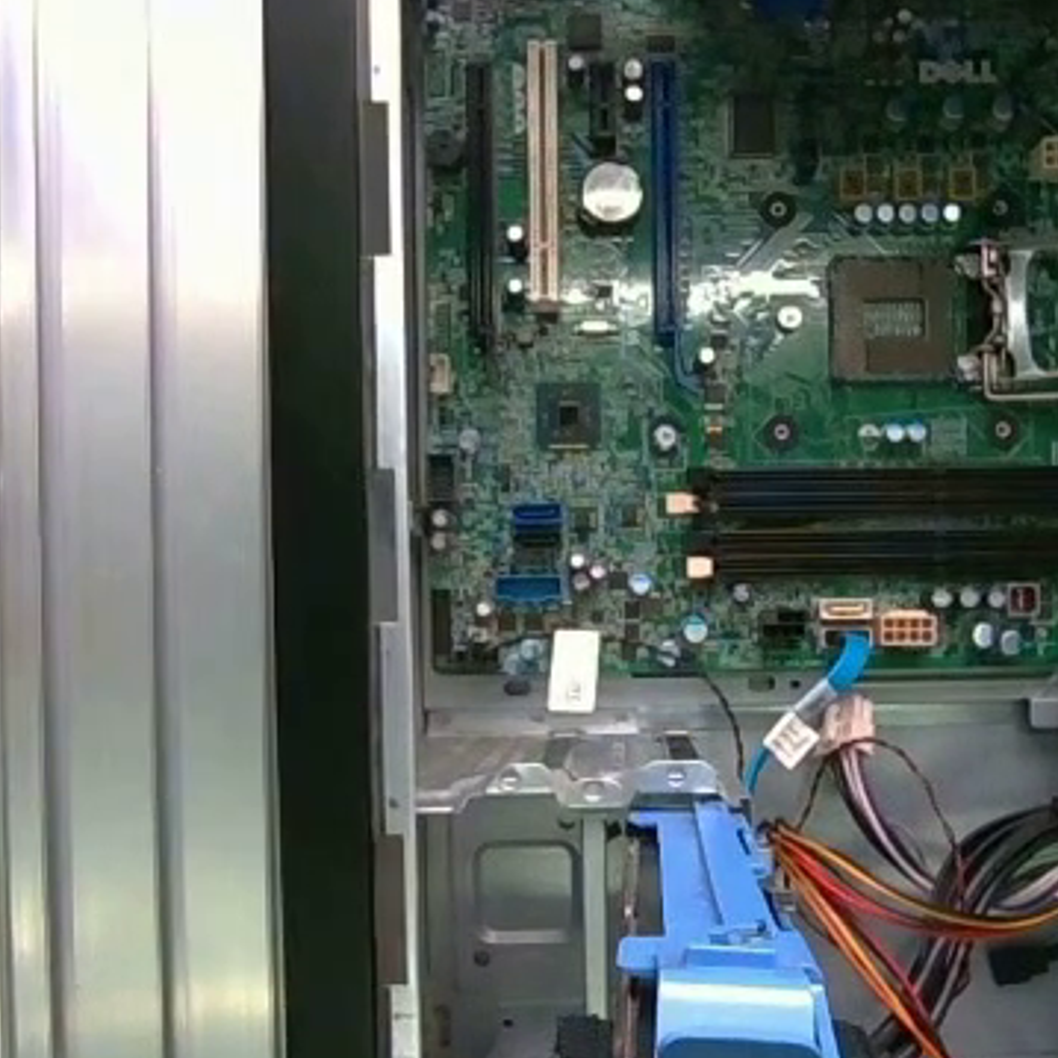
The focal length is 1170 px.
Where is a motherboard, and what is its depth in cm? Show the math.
Location: (720, 443)
Opposite edges: (780, 17), (785, 668)
Apparent size = sqrt((785 - 780)^2 + (668 - 17)^2) = 651 px
Actual size: about 21.9 cm
Depth = focal length * actual size / apparent size = 1170 * 21.9 / 651 = 39.4 cm
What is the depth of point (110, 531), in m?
0.41
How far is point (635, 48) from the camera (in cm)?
38.8
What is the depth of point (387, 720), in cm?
24.3
